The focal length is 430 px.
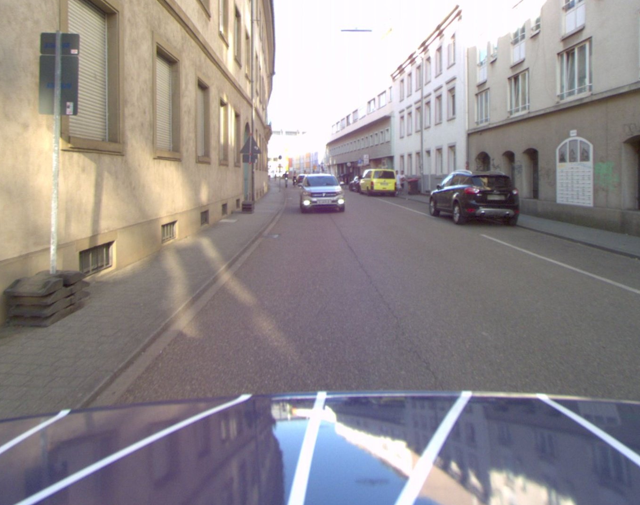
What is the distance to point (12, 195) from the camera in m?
4.39

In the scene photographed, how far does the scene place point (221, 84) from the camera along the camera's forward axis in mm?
13326

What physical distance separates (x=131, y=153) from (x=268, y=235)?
5.62 meters

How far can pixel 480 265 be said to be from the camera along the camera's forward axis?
799 cm

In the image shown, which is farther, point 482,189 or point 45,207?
point 482,189

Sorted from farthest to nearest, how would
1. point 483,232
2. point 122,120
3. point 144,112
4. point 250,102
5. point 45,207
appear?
1. point 250,102
2. point 483,232
3. point 144,112
4. point 122,120
5. point 45,207

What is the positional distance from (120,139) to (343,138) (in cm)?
5239

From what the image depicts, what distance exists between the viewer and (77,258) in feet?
18.5

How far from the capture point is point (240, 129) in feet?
57.8

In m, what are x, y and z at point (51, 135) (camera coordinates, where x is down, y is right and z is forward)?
(-1.23, -2.83, 4.38)

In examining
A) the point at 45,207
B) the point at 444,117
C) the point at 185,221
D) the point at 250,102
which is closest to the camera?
the point at 45,207

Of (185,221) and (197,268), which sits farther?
(185,221)

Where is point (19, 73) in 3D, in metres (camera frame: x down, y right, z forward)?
(-1.88, -3.17, 4.27)

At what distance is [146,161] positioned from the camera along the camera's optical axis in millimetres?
7651

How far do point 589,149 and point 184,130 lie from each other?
10.7 m

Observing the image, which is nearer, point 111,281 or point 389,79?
point 111,281

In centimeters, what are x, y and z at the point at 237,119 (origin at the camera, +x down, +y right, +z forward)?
(-565, -348, 1743)

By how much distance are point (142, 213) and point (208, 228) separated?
4.71 meters

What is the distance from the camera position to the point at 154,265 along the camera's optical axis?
778 centimetres

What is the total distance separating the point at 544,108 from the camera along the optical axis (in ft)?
43.7

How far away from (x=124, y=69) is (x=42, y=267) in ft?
11.5

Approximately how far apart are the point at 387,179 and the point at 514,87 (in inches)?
527

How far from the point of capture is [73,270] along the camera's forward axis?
5.59m
